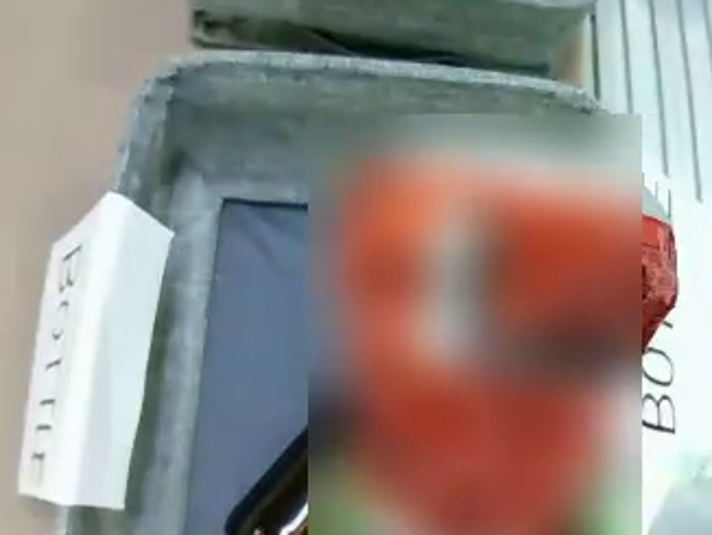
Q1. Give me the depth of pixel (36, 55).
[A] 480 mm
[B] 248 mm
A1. [A] 480 mm

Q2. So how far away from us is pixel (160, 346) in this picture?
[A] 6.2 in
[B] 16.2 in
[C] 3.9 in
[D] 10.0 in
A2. [B] 16.2 in

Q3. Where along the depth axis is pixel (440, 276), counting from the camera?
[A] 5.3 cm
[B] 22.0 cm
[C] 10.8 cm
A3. [C] 10.8 cm

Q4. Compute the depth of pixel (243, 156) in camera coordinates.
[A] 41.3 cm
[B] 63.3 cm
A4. [A] 41.3 cm

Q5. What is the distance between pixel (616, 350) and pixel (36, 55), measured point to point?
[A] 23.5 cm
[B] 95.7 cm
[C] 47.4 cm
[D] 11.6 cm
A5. [C] 47.4 cm

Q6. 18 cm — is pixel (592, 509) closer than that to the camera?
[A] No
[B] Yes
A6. [B] Yes

